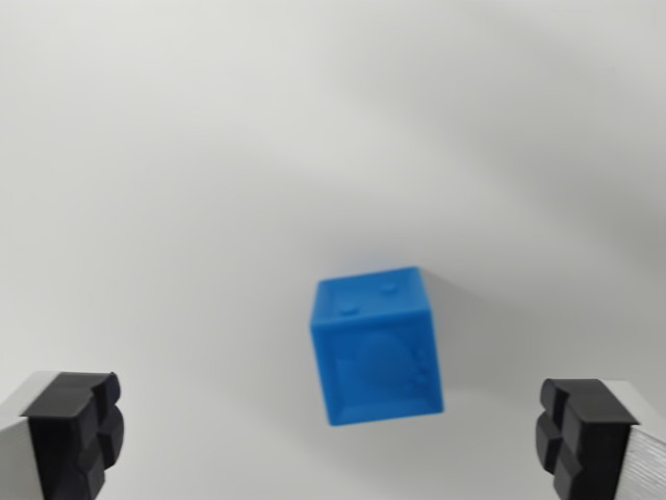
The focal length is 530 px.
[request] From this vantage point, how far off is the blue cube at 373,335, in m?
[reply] About 0.233 m.
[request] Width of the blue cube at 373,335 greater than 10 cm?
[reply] No.
